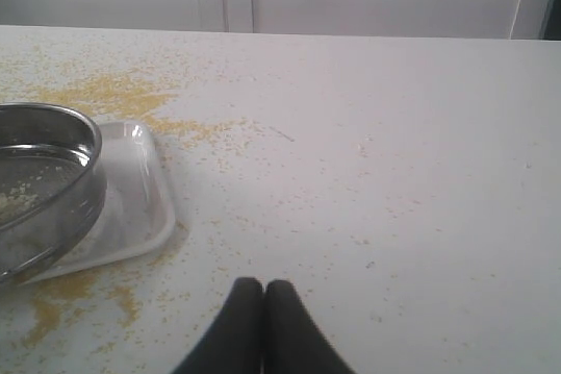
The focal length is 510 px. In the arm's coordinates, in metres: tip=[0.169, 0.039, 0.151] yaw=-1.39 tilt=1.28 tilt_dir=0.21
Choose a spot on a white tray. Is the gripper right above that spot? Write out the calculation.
White tray: pixel (134, 225)
Going straight down, the gripper lands: below the image
Offset right in the image ≈ -0.110 m
Offset up in the image ≈ 0.215 m
Image right, in the arm's axes = (cos(yaw), sin(yaw)) = (cos(-1.39), sin(-1.39)) = (0.180, -0.984)
Image up, in the arm's axes = (-sin(yaw), cos(yaw)) = (0.984, 0.180)
Move = offset right × image right + offset up × image up = -0.110 × (0.180, -0.984) + 0.215 × (0.984, 0.180) = (0.192, 0.147) m
New position = tip + move = (0.169, 0.039) + (0.192, 0.147) = (0.361, 0.186) m
Length of the move = √(0.192² + 0.147²) = 0.242 m
Lined up (within 0.02 m)? 0.242 ≥ 0.02, so no
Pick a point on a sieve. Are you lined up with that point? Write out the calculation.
Sieve: pixel (19, 176)
Going straight down, the gripper lands: below the image
Offset right in the image ≈ -0.219 m
Offset up in the image ≈ 0.277 m
Image right, in the arm's axes = (cos(yaw), sin(yaw)) = (cos(-1.39), sin(-1.39)) = (0.180, -0.984)
Image up, in the arm's axes = (-sin(yaw), cos(yaw)) = (0.984, 0.180)
Move = offset right × image right + offset up × image up = -0.219 × (0.180, -0.984) + 0.277 × (0.984, 0.180) = (0.233, 0.265) m
New position = tip + move = (0.169, 0.039) + (0.233, 0.265) = (0.402, 0.304) m
Length of the move = √(0.233² + 0.265²) = 0.353 m
Lined up (within 0.02 m)? 0.353 ≥ 0.02, so no
